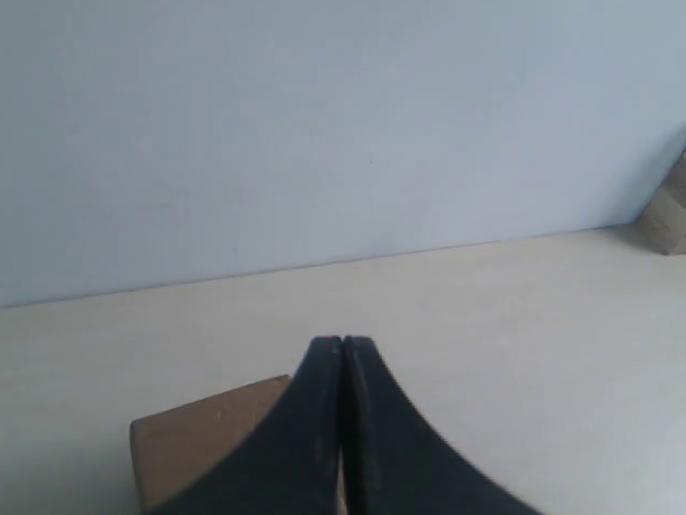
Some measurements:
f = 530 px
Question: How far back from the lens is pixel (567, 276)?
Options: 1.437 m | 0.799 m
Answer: 0.799 m

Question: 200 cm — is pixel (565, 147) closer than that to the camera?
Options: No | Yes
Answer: Yes

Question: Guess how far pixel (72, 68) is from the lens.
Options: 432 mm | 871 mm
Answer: 432 mm

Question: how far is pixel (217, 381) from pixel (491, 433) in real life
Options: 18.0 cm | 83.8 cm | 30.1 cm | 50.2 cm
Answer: 30.1 cm

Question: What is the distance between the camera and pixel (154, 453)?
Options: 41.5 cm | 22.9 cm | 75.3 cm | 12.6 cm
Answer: 41.5 cm

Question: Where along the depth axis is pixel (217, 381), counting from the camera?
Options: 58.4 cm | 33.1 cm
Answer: 58.4 cm

